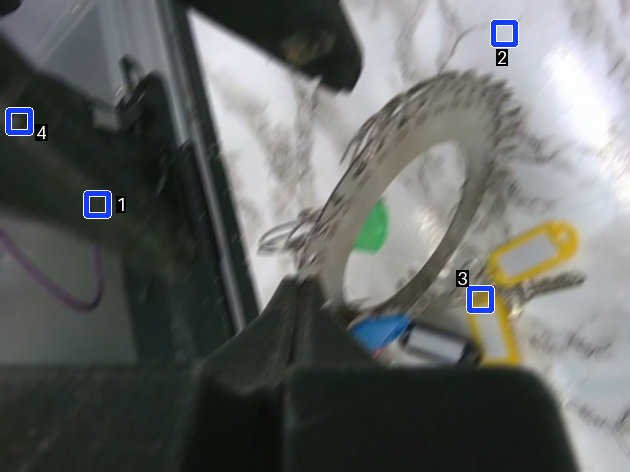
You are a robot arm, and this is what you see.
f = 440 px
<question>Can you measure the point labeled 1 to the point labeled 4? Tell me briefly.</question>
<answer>About 0.015 m, straight-line.</answer>
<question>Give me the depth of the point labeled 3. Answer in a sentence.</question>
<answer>Its depth is about 0.253 m.</answer>
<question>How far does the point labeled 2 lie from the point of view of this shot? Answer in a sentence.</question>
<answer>The camera is 0.255 m from the point labeled 2.</answer>
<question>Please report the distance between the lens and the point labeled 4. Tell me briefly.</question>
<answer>0.058 m or so.</answer>
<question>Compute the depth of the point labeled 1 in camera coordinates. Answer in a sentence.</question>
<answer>It's roughly 0.067 m from the lens.</answer>
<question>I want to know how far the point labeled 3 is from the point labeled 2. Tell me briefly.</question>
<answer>Roughly 0.157 m.</answer>
